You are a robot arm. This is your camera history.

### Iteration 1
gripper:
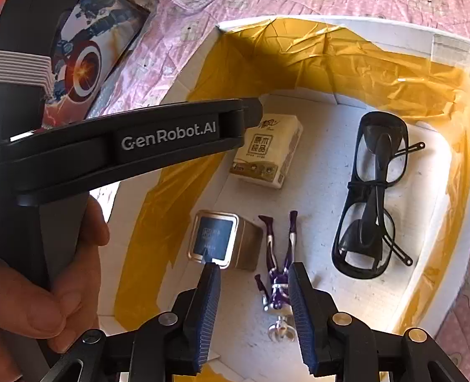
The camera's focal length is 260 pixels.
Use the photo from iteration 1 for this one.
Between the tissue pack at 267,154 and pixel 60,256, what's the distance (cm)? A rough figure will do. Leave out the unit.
20
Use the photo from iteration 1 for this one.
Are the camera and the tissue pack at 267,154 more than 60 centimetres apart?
No

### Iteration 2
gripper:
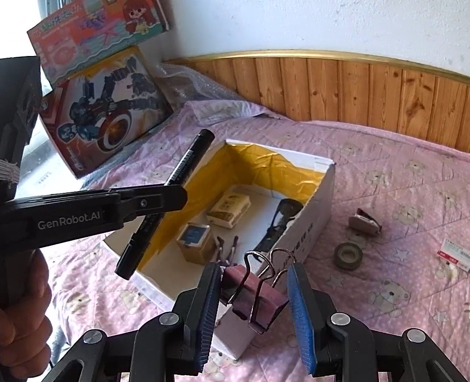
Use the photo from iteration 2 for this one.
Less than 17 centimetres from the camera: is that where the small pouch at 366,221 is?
No
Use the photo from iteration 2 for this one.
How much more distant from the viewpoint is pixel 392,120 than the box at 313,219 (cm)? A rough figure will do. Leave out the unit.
25
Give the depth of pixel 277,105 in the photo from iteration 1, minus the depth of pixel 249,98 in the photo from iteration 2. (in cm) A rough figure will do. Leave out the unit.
-58
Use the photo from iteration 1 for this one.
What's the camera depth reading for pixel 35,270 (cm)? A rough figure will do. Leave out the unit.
8
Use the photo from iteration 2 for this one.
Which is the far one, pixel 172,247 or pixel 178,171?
pixel 172,247
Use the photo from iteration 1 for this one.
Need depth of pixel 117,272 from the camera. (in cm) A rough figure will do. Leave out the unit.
21
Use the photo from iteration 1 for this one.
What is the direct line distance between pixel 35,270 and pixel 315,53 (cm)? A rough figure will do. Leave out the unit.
24
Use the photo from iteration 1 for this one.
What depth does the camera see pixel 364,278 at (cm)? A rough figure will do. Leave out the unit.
17
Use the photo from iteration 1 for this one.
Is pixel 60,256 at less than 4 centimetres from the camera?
No
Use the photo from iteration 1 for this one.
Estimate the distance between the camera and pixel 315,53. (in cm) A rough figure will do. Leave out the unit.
19
